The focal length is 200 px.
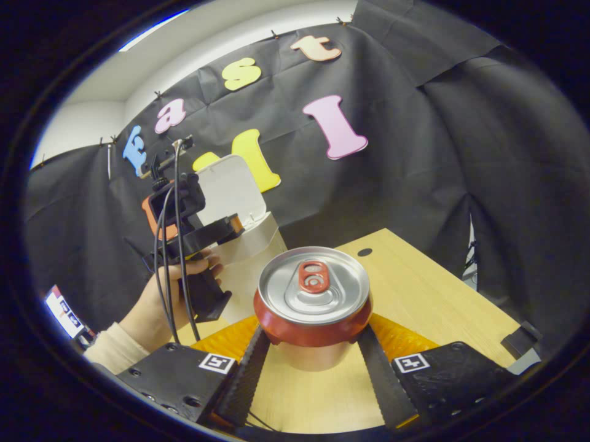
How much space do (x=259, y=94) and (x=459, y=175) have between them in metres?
0.936

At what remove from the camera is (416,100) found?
521 millimetres

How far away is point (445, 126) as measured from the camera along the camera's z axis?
0.508m

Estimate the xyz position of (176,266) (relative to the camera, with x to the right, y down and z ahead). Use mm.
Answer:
(-138, 57, 191)

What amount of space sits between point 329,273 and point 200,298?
19.5 cm

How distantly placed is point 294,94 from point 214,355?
2.947 feet

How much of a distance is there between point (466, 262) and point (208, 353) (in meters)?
1.120

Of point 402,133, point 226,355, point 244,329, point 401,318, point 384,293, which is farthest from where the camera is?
point 402,133

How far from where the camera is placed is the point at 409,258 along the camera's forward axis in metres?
0.486

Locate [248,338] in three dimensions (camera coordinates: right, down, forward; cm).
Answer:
(-3.0, 7.8, 9.4)

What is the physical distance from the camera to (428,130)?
21.79 inches

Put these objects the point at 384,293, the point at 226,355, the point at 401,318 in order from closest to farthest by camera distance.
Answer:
the point at 226,355 < the point at 401,318 < the point at 384,293

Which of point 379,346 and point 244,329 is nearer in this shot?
point 379,346

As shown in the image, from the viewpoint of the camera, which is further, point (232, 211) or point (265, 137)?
point (265, 137)

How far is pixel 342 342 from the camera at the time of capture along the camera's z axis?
8.4cm

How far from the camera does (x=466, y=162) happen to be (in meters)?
0.496

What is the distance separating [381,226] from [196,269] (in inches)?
28.37

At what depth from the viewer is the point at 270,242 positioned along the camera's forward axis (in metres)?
0.345

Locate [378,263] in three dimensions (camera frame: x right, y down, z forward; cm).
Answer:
(24.9, 14.6, 54.0)

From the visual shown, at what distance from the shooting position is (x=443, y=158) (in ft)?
1.859

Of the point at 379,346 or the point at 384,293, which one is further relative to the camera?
the point at 384,293

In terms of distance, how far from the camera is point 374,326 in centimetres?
10.0

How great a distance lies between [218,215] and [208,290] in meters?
0.319
